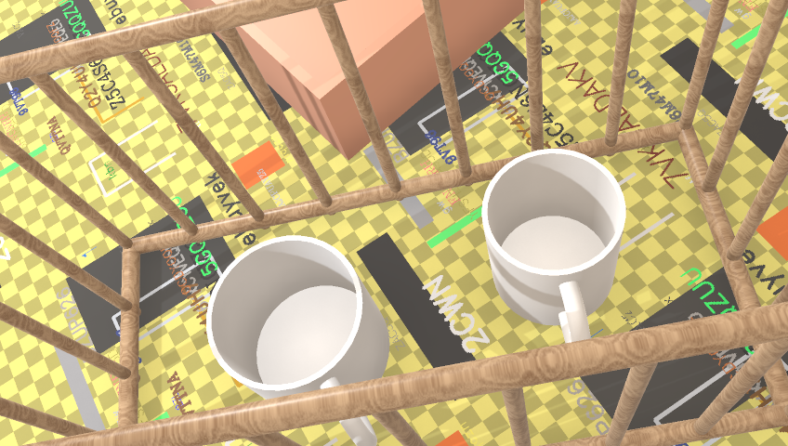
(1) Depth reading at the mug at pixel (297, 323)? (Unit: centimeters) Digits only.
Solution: 48.4
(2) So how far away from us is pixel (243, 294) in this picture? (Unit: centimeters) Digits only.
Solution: 45.1
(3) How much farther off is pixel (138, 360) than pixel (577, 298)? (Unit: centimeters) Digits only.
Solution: 11.1
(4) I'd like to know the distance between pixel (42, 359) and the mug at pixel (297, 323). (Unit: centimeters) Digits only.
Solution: 17.8
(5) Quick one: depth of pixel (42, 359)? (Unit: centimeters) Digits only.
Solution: 51.2
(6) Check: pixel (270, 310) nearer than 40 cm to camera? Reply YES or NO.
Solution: NO.
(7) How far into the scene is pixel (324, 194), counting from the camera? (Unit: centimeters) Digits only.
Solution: 49.3
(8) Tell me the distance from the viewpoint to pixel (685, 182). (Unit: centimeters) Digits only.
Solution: 48.1
